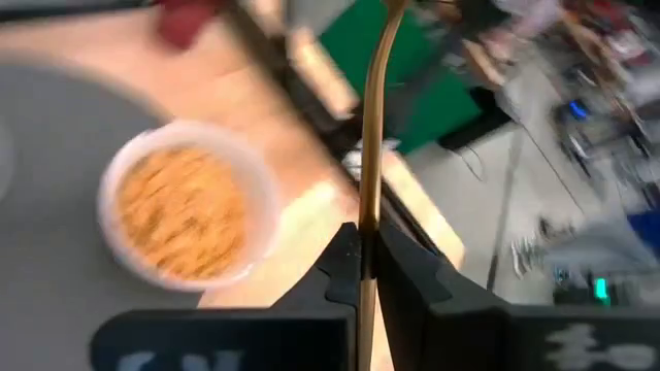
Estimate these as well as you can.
### My fingers vs the gold spoon at (368, 123): how far apart, left to right? Roughly is fine.
3 millimeters to the right

### From the tips of the fingers, how far forward along the approach axis is the gold spoon at (368, 123)? Roughly is fine.
~19 millimeters

### wrist camera: gripper needs up or down to point at the gold spoon at (368, 123)?
Up

